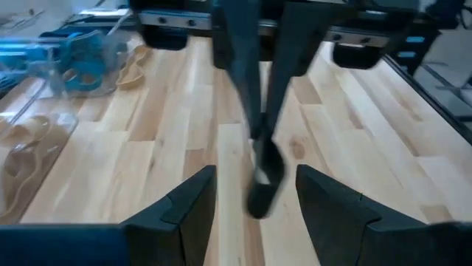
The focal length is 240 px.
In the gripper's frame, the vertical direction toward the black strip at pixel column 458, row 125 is down.
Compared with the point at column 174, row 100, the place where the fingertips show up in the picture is lower.
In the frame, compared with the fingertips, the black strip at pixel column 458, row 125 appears higher.
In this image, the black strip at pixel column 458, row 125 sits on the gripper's right.
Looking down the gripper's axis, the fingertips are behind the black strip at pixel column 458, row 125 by 249 mm.
